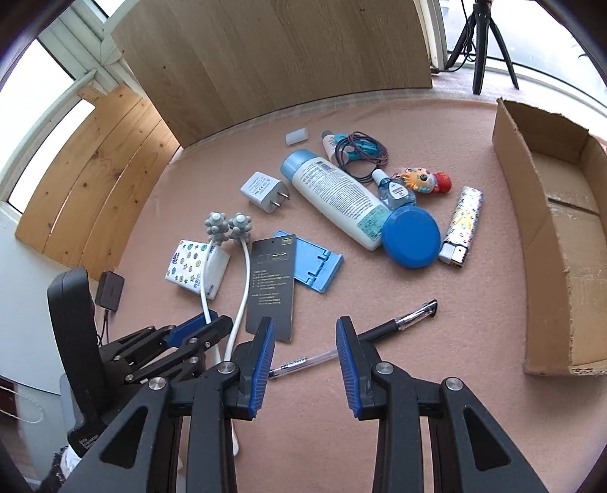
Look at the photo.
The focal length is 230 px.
1. position of the black card wrt camera, x right, y down, z forward, units centimetres?
(-3.1, -0.7, 22.5)
2. Locate the charger plug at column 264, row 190 in 3D relative to the camera. Output x, y, z in centimetres, where the axes are x right, y down, z forward.
(-4.3, -7.7, 24.1)
